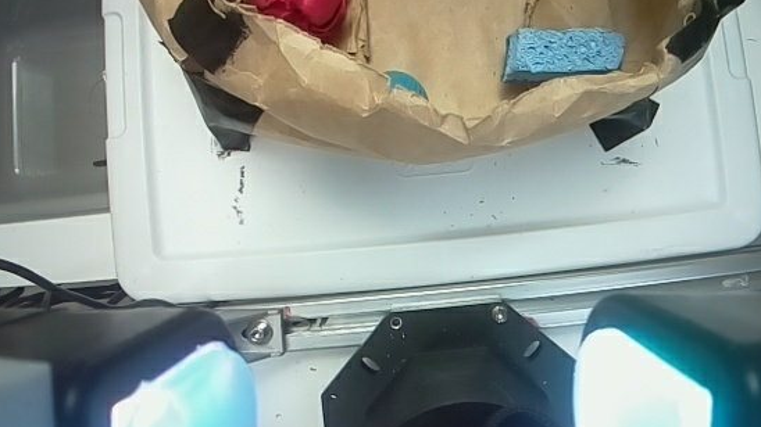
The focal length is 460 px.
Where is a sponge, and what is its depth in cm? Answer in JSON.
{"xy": [539, 54], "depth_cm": 25.9}
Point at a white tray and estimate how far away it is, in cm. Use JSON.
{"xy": [277, 221], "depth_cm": 28.4}
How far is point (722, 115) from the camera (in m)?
0.284
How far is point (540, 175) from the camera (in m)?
0.283
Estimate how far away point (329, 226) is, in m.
0.283
